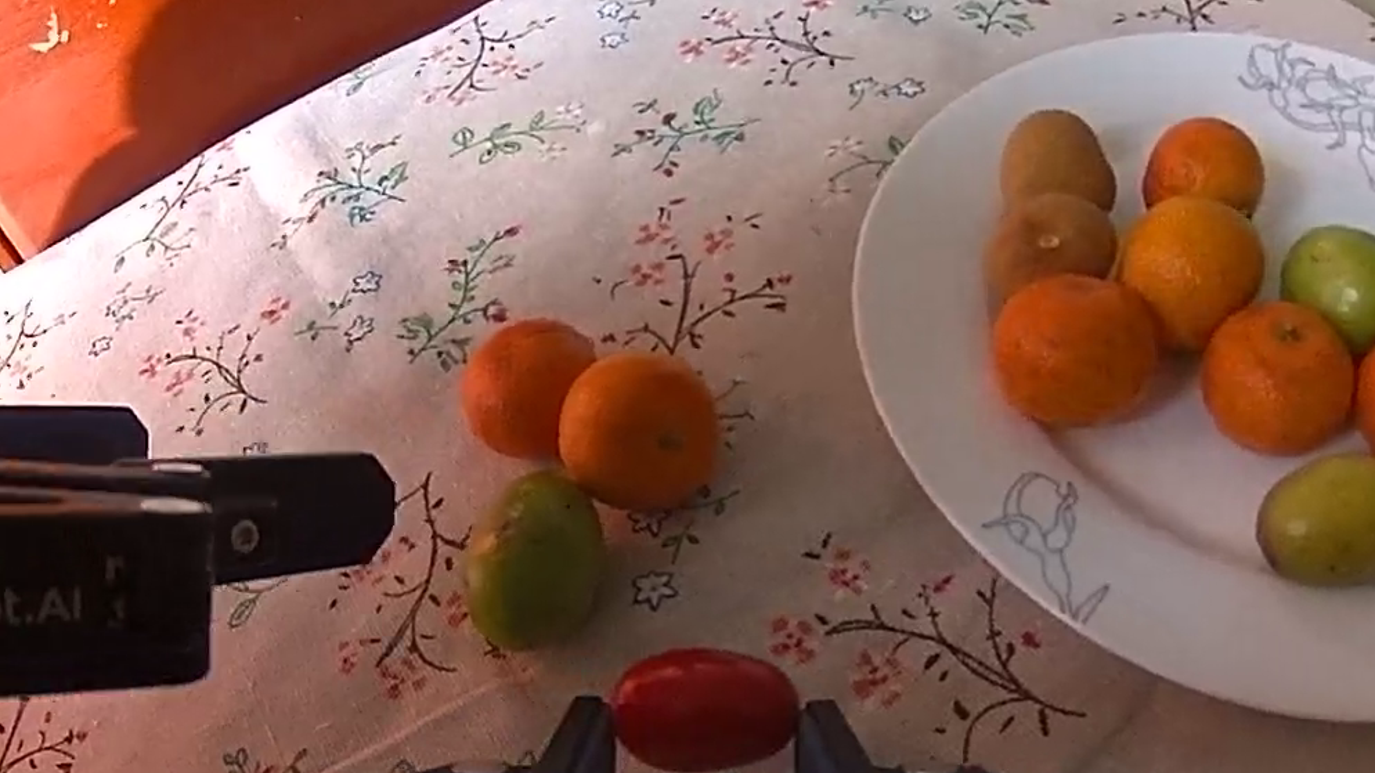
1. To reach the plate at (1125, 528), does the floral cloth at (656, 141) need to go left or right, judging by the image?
Right
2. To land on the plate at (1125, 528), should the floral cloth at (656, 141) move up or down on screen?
Down
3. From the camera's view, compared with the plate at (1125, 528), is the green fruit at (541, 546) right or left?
Left
